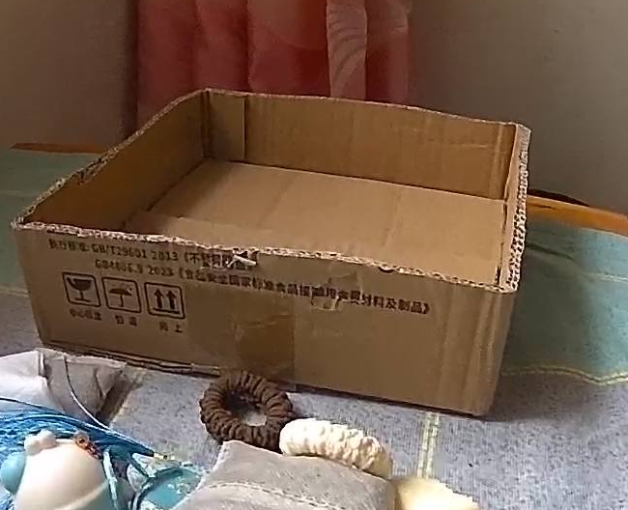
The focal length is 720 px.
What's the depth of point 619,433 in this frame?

33.3 centimeters

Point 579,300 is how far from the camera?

44.6 centimeters

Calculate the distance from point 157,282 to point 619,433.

24.5 centimeters

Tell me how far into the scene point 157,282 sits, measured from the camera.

34.9 centimeters

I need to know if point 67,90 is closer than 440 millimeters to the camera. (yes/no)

no

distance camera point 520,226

36.1 centimeters

